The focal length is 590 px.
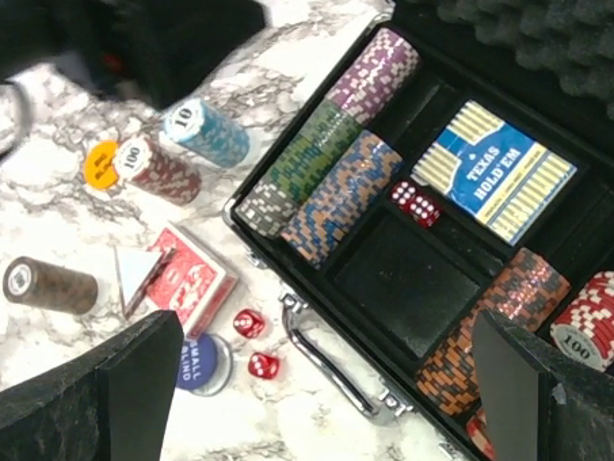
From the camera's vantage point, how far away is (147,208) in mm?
553

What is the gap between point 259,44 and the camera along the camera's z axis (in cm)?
54.5

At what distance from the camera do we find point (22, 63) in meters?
0.253

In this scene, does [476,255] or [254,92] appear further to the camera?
[254,92]

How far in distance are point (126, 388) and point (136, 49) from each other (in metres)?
0.180

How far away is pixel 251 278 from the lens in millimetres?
485

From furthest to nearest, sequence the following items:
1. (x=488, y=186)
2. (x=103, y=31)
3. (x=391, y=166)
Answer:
(x=391, y=166) > (x=488, y=186) > (x=103, y=31)

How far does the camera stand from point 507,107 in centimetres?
39.0

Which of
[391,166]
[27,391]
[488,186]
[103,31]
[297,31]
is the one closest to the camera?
[27,391]

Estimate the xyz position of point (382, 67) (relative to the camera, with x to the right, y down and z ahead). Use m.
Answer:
(0.056, -0.119, 0.430)

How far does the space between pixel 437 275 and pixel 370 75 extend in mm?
153

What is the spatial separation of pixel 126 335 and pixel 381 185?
31.2cm

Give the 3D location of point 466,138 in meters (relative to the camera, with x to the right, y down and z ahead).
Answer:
(0.111, -0.063, 0.403)

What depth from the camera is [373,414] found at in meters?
0.405

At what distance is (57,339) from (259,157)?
0.843 ft

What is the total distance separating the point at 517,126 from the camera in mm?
391

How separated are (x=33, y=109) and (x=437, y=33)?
45.5 centimetres

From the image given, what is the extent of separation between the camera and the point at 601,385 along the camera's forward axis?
0.091 meters

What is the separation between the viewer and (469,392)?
35.0 centimetres

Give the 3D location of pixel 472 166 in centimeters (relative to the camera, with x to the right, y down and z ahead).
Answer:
(11.3, -4.4, 39.7)

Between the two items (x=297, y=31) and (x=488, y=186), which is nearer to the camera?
(x=488, y=186)

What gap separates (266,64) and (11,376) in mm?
380

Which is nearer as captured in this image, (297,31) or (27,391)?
(27,391)
